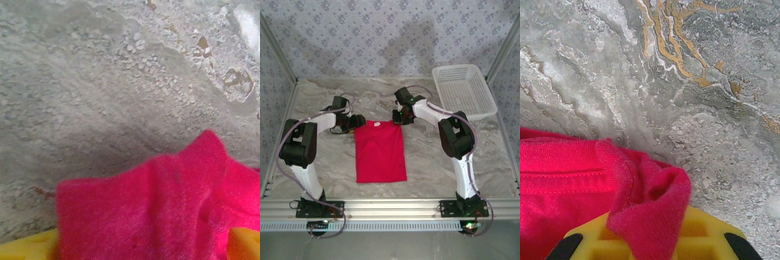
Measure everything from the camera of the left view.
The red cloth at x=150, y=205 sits 1.7 cm from the gripper's fingertips.
